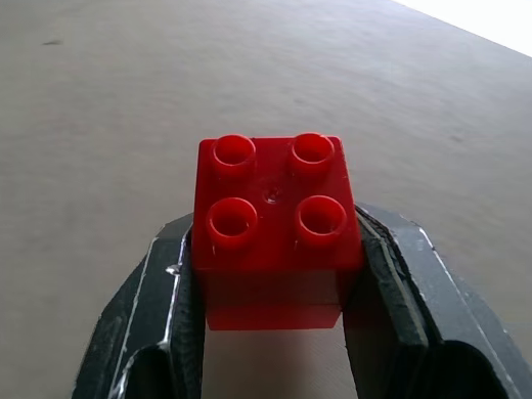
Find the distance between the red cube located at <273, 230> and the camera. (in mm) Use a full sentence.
The estimated depth of the red cube located at <273, 230> from the camera is 75 millimetres.
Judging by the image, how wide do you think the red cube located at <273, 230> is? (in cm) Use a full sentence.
The red cube located at <273, 230> is approximately 3.0 centimetres in width.
